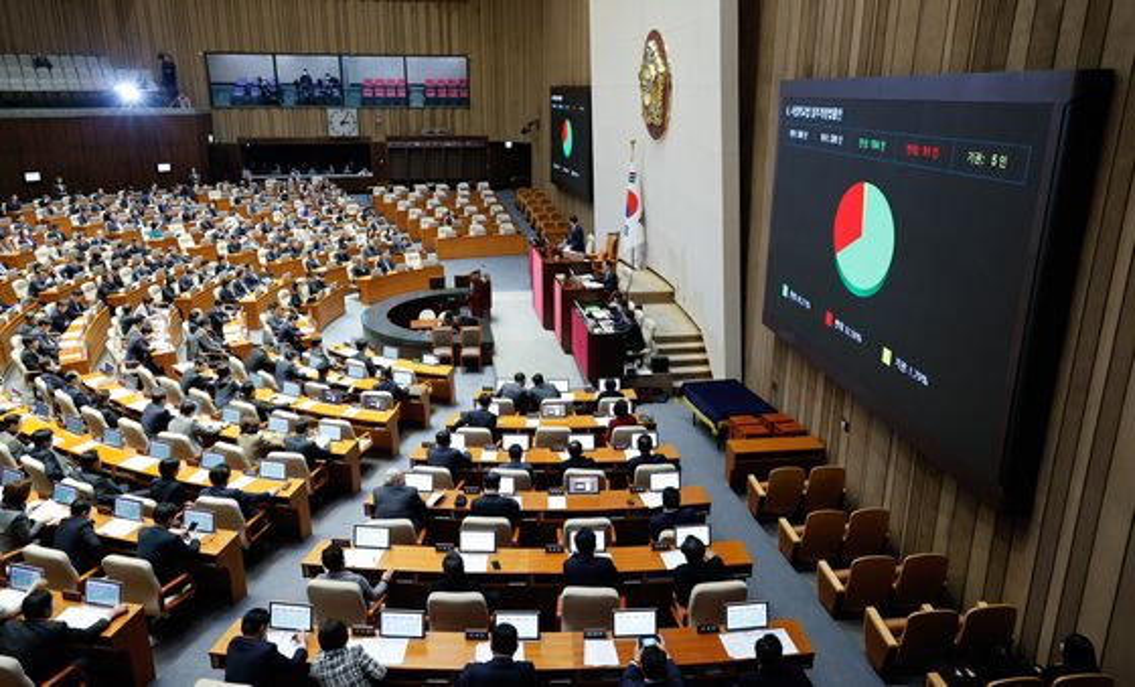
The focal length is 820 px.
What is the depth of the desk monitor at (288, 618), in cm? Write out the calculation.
Edge pixels: (269, 617), (312, 617)
Actual span ≈ 31.3 cm
Span in the image = 312 - 269 = 43 px
Distance from the camera = focal length × actual span / span in the image = 820 × 31.3 / 43 = 596.9 cm
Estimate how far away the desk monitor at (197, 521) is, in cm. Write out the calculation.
Edge pixels: (183, 521), (214, 521)
Actual span ≈ 28.7 cm
Span in the image = 214 - 183 = 31 px
Distance from the camera = focal length × actual span / span in the image = 820 × 28.7 / 31 = 759.2 cm
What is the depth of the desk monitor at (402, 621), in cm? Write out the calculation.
Edge pixels: (379, 623), (425, 625)
Actual span ≈ 33.4 cm
Span in the image = √((425 - 379)² + (625 - 623)²) = 46 px
Distance from the camera = focal length × actual span / span in the image = 820 × 33.4 / 46 = 595.4 cm
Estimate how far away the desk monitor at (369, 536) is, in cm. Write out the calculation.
Edge pixels: (352, 535), (390, 538)
Actual span ≈ 33.6 cm
Span in the image = √((390 - 352)² + (538 - 535)²) = 38 px
Distance from the camera = focal length × actual span / span in the image = 820 × 33.6 / 38 = 725.1 cm
